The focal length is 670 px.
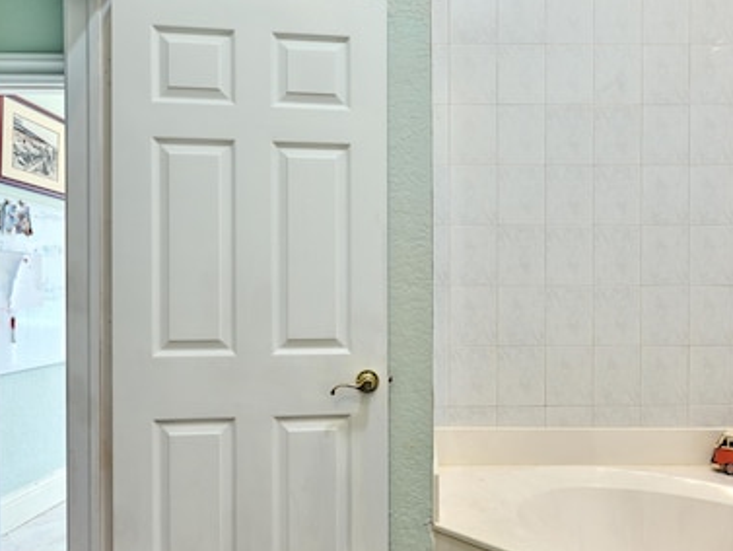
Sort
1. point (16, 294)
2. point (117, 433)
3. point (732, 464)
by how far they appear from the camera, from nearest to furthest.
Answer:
point (117, 433) → point (732, 464) → point (16, 294)

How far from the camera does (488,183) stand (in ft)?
8.27

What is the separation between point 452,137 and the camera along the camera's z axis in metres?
2.54

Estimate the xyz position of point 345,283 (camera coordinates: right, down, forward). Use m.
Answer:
(-0.06, 0.02, 1.92)

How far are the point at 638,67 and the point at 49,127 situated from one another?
10.6 feet

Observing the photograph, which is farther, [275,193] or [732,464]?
[732,464]

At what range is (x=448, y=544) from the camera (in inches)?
75.8

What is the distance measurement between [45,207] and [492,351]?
2.91 meters

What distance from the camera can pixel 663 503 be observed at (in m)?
2.17

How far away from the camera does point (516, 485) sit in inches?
88.8

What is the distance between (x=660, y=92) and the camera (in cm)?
245

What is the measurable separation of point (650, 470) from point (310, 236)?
4.99ft

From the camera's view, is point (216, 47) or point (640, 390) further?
point (640, 390)

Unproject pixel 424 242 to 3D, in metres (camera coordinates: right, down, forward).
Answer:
(0.18, -0.10, 1.97)

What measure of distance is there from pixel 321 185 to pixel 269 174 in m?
0.15

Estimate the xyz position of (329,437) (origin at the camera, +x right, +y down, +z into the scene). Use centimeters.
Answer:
(-10, 46, 191)

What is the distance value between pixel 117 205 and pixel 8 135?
2079 millimetres

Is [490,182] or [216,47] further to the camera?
[490,182]

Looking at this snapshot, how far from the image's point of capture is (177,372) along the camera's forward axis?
187 centimetres

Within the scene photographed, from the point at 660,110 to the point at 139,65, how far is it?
5.92ft

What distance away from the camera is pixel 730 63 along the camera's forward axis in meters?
2.42

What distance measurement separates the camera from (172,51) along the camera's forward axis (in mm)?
1885

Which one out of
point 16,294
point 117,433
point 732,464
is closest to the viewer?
point 117,433
